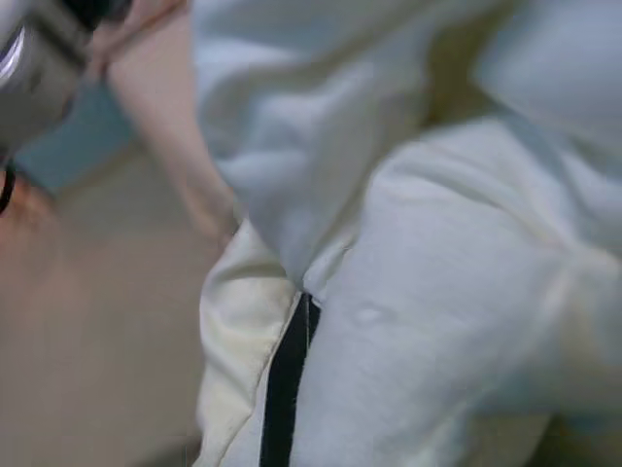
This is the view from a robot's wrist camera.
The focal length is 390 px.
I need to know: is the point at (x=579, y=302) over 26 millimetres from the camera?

Yes

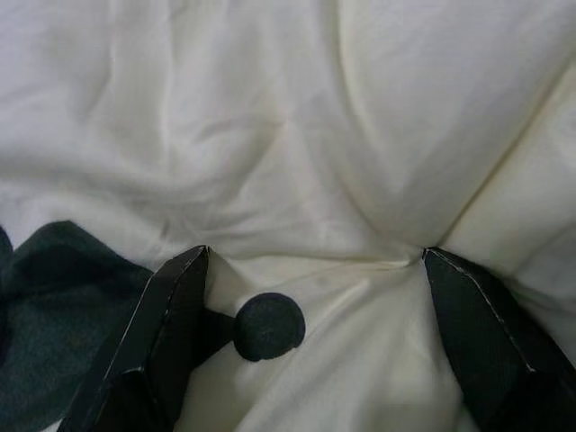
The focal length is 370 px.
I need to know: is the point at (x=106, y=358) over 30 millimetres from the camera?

Yes

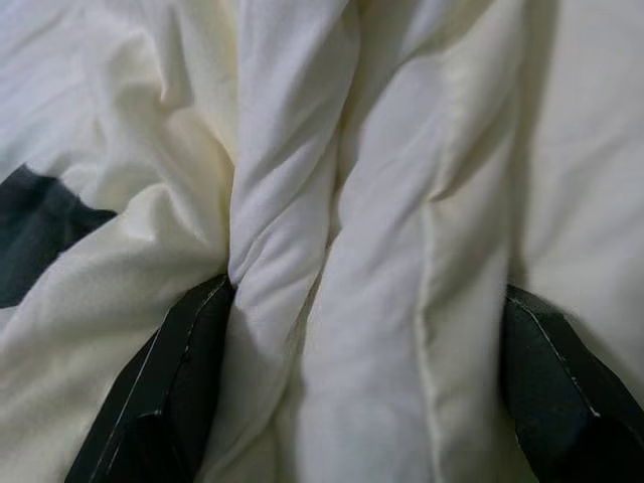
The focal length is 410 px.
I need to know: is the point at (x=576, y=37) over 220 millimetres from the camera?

No

